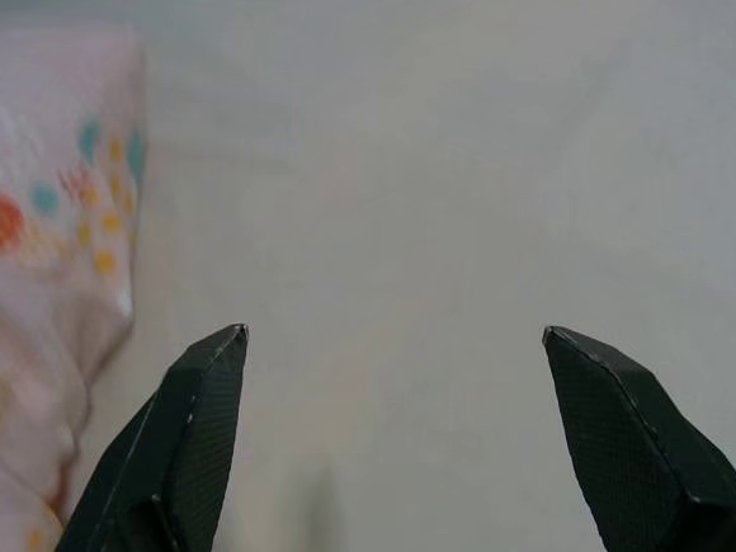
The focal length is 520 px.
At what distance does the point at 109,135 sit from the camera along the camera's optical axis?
38.9 cm

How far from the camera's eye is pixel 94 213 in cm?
34.6

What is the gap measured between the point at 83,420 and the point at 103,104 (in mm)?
238

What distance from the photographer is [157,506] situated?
0.065 m

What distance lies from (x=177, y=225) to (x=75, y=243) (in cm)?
12.3

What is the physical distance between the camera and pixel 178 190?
1.531 feet

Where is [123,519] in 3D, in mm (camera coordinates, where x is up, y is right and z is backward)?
(-30, -31, -63)

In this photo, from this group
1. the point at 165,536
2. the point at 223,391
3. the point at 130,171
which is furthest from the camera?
the point at 130,171

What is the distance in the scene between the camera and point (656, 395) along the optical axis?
0.081 metres

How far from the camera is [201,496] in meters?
0.078

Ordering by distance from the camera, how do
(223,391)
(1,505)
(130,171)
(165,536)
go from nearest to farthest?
(165,536) → (223,391) → (1,505) → (130,171)

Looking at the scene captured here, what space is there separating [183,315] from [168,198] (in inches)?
5.25

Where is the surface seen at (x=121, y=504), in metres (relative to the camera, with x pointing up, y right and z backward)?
(-0.029, -0.031, -0.064)

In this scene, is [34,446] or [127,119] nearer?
[34,446]

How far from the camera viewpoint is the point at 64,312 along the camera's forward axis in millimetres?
296

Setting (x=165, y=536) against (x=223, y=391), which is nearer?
(x=165, y=536)

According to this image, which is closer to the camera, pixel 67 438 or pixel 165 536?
pixel 165 536

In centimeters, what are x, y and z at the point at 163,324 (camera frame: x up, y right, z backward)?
(-3.6, -15.3, -37.8)

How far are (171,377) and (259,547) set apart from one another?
0.245 metres

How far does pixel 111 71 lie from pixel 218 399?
0.419 m

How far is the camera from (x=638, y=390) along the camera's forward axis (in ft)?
0.270

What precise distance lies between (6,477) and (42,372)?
0.188 ft

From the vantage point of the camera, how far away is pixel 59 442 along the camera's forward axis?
274 mm
